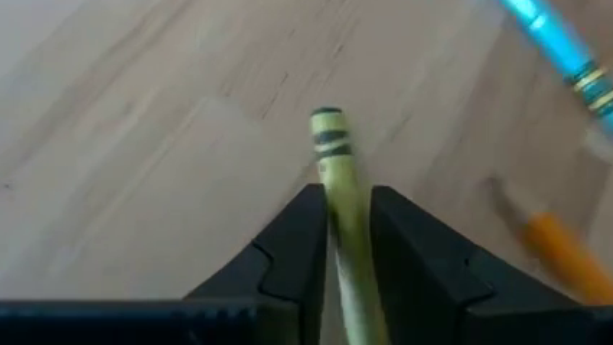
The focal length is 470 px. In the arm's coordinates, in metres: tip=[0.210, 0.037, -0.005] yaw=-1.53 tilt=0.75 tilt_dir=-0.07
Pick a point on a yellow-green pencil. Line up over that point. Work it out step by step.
Yellow-green pencil: at (339, 191)
Where the gripper would land: (355, 211)
Error right in the picture ≈ -0.004 m
Error up in the picture ≈ 0.005 m
Picture right, in the arm's axes = (cos(yaw), sin(yaw)) = (cos(-1.53), sin(-1.53)) = (0.041, -0.999)
Picture up, in the arm's axes = (-sin(yaw), cos(yaw)) = (0.999, 0.041)
Move = error right × picture right + error up × picture up = -0.004 × (0.041, -0.999) + 0.005 × (0.999, 0.041) = (0.005, 0.004) m
New position = tip + move = (0.210, 0.037) + (0.005, 0.004) = (0.215, 0.041) m
Length of the move = √(0.005² + 0.004²) = 0.006 m
Lined up to begin with (within 0.02 m)? 0.006 < 0.02, so yes
